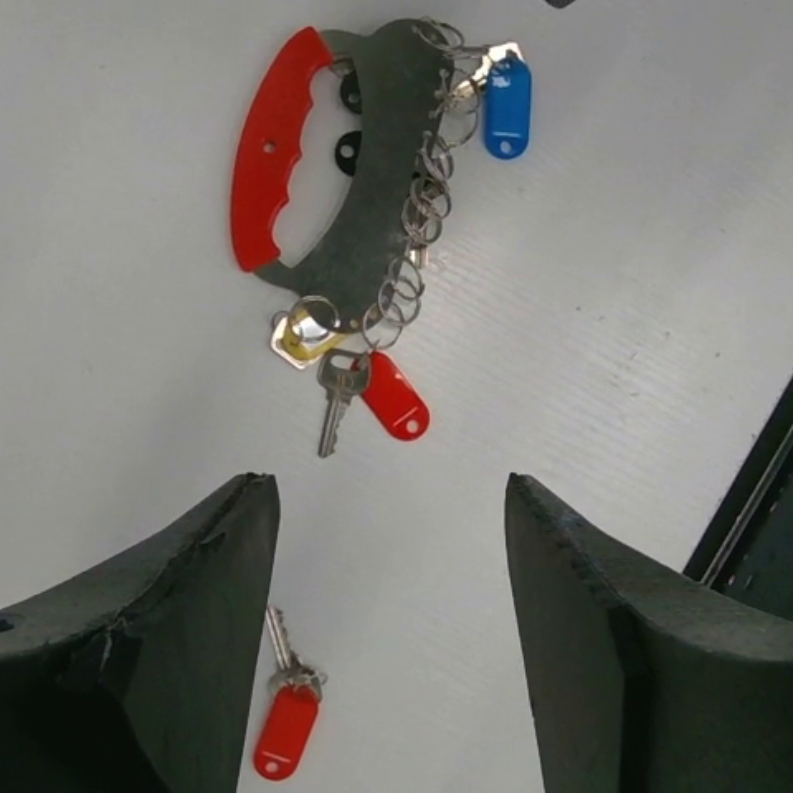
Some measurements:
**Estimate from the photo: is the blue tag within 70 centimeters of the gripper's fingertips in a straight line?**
Yes.

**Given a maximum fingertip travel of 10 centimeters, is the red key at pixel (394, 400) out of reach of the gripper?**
Yes.

